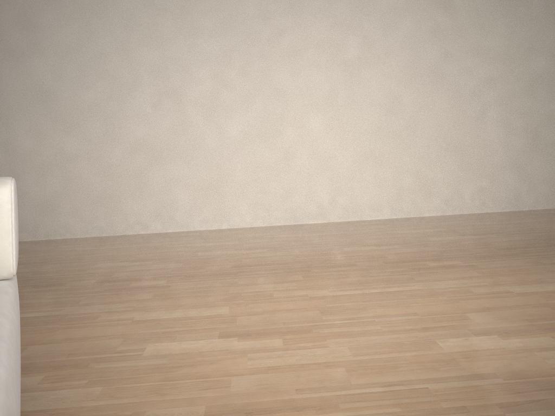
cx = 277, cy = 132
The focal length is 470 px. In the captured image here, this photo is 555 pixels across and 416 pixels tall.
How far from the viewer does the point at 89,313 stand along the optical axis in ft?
6.29

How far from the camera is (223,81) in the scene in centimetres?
413

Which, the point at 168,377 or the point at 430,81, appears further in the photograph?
the point at 430,81

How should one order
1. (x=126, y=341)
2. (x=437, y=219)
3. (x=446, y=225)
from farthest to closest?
(x=437, y=219) > (x=446, y=225) > (x=126, y=341)

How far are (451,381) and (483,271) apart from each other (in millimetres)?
1161

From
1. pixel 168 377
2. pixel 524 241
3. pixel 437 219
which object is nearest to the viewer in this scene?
pixel 168 377

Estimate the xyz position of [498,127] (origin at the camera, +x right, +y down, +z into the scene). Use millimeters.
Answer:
(1973, -41, 4239)

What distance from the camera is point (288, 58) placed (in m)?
4.17

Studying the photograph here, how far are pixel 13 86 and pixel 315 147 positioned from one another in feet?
8.60

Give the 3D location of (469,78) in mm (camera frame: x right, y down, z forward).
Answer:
(1716, -482, 4250)

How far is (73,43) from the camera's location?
4.07 metres

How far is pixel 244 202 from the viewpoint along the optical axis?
4.08 metres

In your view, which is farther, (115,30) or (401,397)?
(115,30)

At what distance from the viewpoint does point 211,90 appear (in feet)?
13.5

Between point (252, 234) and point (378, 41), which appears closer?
point (252, 234)

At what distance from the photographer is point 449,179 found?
4.19 meters

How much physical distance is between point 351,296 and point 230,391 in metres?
0.86

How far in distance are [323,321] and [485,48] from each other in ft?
11.2

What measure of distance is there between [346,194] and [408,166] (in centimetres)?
61

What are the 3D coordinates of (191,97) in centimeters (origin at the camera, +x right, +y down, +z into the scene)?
(-75, -30, 410)

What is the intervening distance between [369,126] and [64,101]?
264 centimetres

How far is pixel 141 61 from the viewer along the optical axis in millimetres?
4096

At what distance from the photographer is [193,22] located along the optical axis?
4.14 metres
